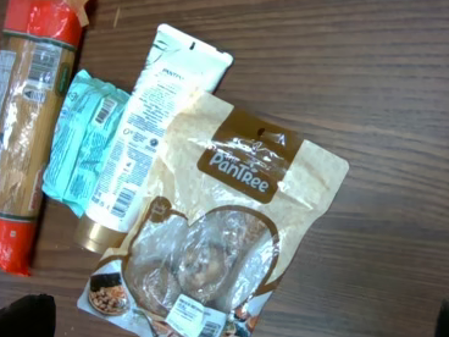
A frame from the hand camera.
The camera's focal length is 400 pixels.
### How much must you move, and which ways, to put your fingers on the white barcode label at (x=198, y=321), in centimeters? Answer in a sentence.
Reaching the white barcode label at (x=198, y=321) means the fingers travel 3.8 centimeters left, 18.6 centimeters down and 18.3 centimeters forward.

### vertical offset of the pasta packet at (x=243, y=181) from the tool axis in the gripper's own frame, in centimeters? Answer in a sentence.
The gripper's vertical error to the pasta packet at (x=243, y=181), expressed in its own frame, is 7.3 centimeters down.

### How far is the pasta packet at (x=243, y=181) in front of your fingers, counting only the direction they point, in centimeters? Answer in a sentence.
The fingertips would come level with the pasta packet at (x=243, y=181) after a forward move of 22.7 centimeters.

